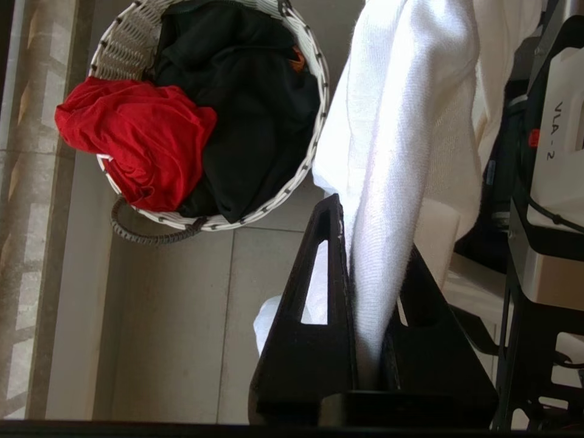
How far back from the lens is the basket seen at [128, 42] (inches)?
about 25.1 in
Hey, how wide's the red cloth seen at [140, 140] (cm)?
about 22.6 cm
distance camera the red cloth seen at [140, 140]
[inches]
about 22.3 in
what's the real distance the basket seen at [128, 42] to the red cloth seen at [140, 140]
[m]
about 0.195 m
